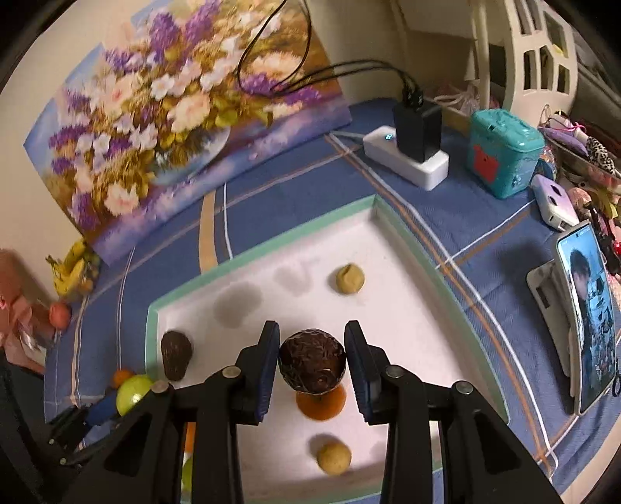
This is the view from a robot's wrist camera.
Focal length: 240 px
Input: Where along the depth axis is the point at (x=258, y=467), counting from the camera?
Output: Roughly 5.7 inches from the viewpoint.
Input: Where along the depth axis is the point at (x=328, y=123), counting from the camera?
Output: Roughly 14.1 inches from the viewpoint.
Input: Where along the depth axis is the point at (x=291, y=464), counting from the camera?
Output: Roughly 5.6 inches from the viewpoint.
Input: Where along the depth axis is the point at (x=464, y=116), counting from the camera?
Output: Roughly 11.7 inches from the viewpoint.
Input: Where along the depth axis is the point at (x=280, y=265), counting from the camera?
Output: Roughly 9.7 inches from the viewpoint.
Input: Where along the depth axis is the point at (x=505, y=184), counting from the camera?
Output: Roughly 7.3 inches from the viewpoint.
